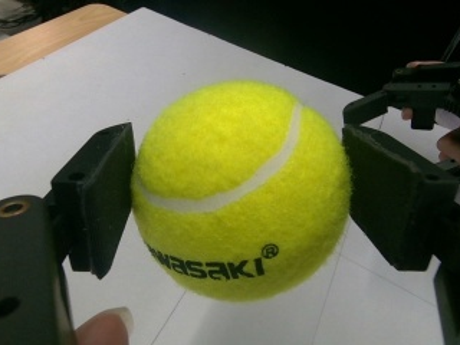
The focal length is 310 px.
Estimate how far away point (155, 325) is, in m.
0.205
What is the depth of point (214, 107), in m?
0.072
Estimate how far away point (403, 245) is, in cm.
7.7
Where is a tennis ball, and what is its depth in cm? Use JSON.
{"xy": [240, 183], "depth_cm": 6.4}
